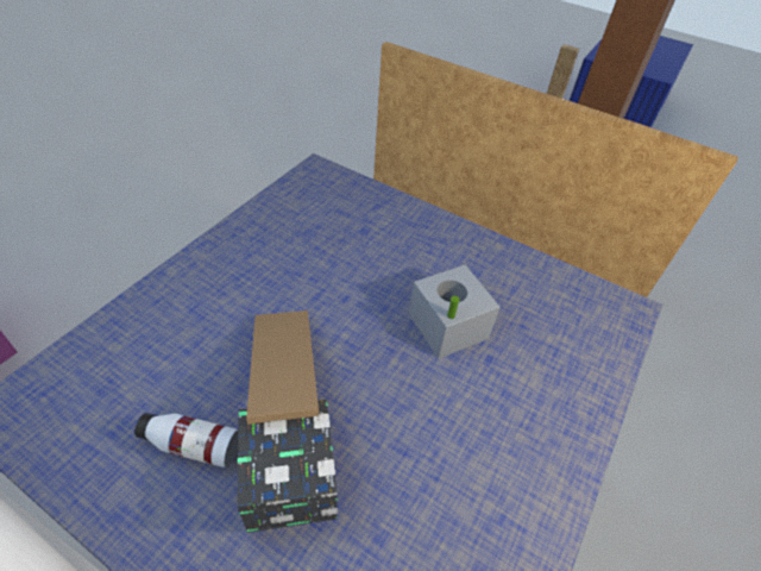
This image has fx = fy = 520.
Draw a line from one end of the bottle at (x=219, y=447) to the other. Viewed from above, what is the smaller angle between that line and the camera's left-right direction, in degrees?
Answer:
Roughly 13 deg.
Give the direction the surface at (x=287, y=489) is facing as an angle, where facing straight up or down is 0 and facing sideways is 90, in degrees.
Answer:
Roughly 0 deg.
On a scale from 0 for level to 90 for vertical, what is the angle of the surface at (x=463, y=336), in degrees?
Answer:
Roughly 90 deg.
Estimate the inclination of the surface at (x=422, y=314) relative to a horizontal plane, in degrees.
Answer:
Roughly 90 deg.
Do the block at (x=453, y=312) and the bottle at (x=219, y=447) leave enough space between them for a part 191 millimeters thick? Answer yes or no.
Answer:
Yes.
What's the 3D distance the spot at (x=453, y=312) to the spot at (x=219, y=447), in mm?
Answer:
Roughly 332 millimeters.
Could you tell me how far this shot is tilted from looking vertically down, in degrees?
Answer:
Roughly 43 deg.
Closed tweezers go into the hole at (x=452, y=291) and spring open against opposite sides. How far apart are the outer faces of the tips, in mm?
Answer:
Roughly 44 millimeters.
